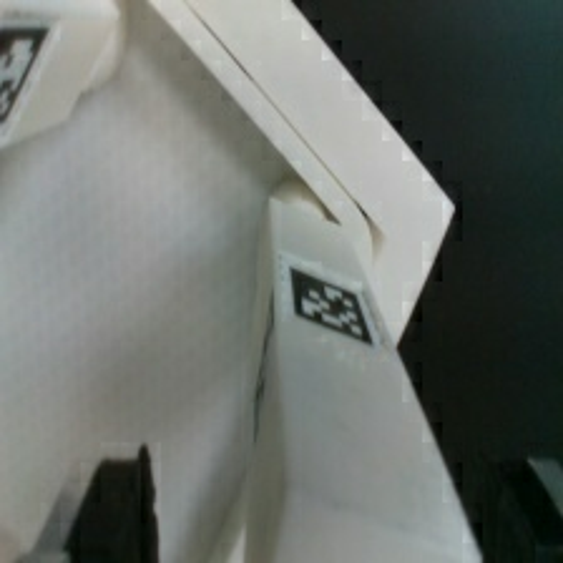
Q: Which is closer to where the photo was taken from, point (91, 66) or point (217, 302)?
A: point (91, 66)
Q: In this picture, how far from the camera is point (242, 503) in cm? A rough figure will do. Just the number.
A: 20
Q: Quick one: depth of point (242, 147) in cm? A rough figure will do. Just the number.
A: 18
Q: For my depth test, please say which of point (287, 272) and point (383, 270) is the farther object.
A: point (383, 270)
